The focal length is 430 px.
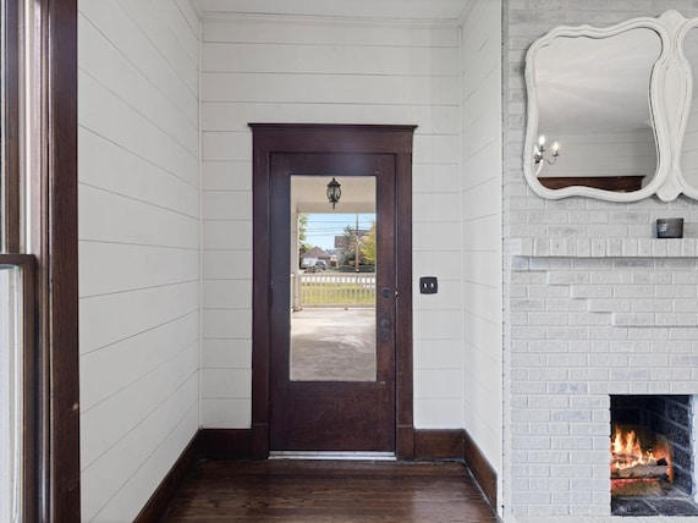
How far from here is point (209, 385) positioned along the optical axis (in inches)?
111

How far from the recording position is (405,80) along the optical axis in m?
2.86

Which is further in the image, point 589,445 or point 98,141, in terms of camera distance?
point 589,445

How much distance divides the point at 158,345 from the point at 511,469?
1.89 meters

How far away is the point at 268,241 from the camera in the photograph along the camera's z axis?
2840mm

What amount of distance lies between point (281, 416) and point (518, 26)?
2669mm

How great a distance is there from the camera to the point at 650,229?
87.9 inches

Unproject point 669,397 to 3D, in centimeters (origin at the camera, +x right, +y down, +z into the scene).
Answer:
(175, 75, 241)

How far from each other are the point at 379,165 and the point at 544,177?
1.05 meters

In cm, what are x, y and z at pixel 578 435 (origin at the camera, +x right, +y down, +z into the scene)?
(116, 88, 221)

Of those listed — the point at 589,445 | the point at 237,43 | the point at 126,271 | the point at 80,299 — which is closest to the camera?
the point at 80,299

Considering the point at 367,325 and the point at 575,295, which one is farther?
the point at 367,325

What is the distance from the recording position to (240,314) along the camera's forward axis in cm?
283

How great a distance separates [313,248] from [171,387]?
1.23m

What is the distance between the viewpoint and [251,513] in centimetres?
222

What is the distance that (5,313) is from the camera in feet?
3.95

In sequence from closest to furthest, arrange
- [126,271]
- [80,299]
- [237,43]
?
1. [80,299]
2. [126,271]
3. [237,43]

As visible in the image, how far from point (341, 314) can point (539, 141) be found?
1.57 meters

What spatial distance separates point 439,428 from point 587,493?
893mm

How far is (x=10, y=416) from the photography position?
1218 mm

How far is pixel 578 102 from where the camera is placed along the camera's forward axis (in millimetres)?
2248

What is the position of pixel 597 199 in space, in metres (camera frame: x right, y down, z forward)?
(1.26, -0.31, 2.23)

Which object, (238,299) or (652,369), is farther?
(238,299)
